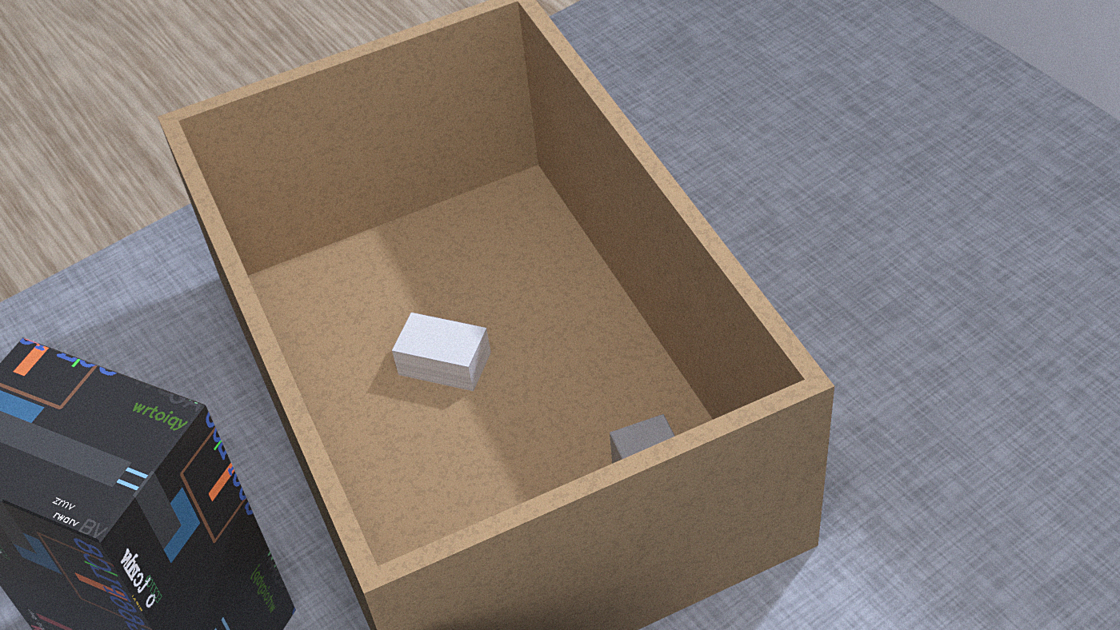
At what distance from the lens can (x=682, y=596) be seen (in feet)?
2.105

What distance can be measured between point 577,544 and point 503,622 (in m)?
0.049

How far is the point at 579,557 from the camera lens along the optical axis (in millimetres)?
580

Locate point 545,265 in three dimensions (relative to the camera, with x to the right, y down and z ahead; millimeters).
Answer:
(-8, -27, 789)

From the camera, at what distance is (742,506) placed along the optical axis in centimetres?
61.0

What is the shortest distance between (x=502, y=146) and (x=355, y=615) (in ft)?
0.941

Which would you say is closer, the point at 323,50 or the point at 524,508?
the point at 524,508

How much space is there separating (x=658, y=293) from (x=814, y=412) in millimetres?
155

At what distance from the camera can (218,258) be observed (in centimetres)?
65.1

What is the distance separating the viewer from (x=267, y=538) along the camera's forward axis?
693 millimetres

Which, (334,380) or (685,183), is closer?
(334,380)

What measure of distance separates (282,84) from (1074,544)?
1.430ft

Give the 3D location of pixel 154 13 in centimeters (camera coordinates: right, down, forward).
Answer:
(-56.7, -42.2, 203.2)

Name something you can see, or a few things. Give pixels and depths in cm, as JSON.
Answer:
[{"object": "block", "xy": [442, 351], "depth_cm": 73.0}]

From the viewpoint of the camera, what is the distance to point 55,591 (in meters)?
0.577

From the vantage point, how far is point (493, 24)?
2.481 feet

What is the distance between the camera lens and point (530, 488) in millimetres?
696

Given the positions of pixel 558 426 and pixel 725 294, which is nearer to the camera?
pixel 725 294
